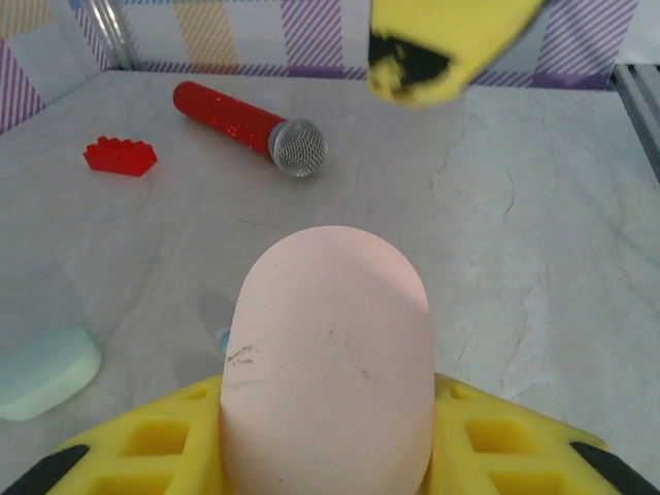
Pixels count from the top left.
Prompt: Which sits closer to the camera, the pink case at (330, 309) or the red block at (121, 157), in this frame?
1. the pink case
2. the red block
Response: 1

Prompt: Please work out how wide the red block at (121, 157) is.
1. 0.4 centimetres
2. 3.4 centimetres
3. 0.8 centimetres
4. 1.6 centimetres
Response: 2

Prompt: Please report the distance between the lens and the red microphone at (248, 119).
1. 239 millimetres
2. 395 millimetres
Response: 2

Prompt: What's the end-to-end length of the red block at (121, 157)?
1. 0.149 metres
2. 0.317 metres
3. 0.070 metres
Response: 3

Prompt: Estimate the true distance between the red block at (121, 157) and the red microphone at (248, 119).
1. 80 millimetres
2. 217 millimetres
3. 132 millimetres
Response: 3

